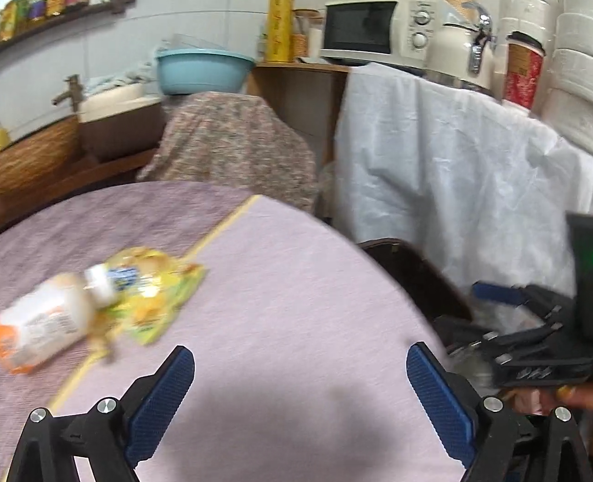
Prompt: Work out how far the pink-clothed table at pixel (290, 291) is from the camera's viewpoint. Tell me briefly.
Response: Estimated at 0.266 metres.

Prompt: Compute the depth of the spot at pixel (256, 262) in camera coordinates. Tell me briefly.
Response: About 0.298 metres.

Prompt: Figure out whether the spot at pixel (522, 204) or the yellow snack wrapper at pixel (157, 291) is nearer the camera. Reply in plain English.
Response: The yellow snack wrapper at pixel (157, 291), by the look of it.

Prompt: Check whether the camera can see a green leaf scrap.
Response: no

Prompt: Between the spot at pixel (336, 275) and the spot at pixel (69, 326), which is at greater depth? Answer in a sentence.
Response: It would be the spot at pixel (336, 275).

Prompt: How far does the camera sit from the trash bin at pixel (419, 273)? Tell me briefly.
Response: Depth: 0.580 metres.

